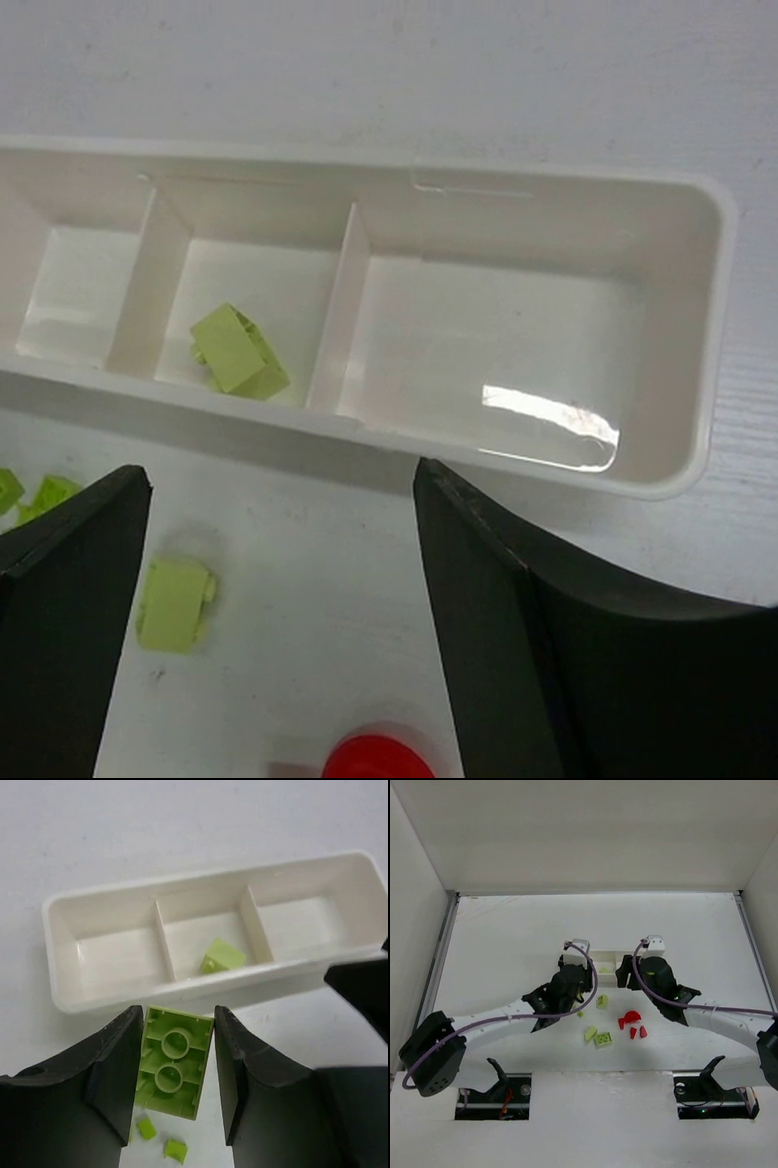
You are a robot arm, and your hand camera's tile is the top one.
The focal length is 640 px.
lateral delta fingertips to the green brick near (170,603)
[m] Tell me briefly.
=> Measured left/right from the fingertips, the green brick near (170,603) sits 0.043 m left.
